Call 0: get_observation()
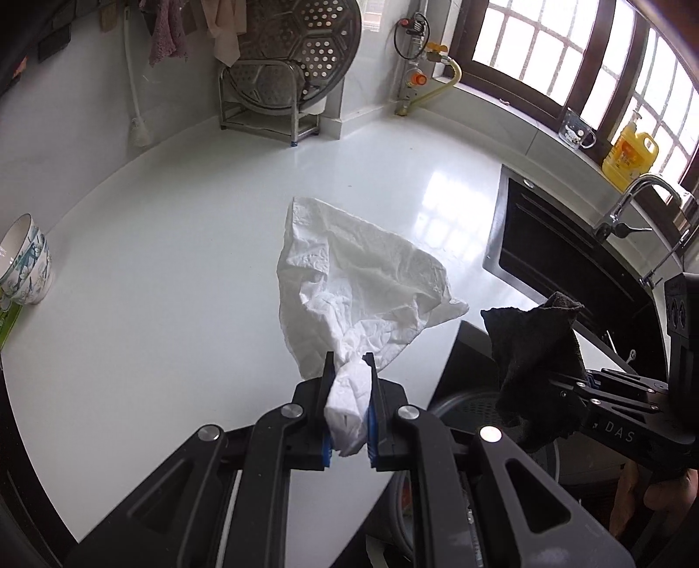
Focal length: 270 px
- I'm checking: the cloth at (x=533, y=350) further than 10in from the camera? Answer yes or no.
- no
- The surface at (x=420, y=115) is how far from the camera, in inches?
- 24.1in
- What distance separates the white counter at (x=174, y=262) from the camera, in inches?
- 10.3in
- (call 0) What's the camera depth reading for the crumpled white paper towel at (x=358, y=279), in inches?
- 5.6in
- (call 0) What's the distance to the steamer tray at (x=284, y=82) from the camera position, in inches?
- 13.7in
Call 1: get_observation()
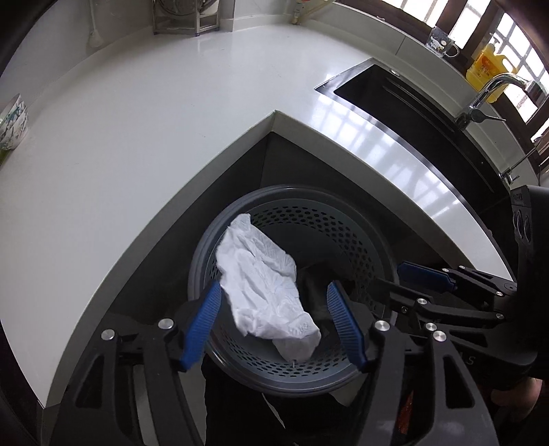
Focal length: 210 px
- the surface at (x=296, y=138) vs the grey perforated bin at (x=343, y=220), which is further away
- the grey perforated bin at (x=343, y=220)
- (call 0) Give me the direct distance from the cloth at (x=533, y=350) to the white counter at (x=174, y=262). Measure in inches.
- 14.0in
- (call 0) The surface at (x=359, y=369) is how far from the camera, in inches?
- 3.6in
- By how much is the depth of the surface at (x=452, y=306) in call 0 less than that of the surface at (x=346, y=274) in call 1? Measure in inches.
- 8.5in
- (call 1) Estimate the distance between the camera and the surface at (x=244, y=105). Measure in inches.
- 8.8in
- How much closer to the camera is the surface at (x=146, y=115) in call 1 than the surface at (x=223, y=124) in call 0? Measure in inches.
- 10.2in
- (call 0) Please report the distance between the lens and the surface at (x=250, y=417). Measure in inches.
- 7.5in
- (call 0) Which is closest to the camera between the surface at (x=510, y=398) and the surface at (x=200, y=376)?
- the surface at (x=510, y=398)
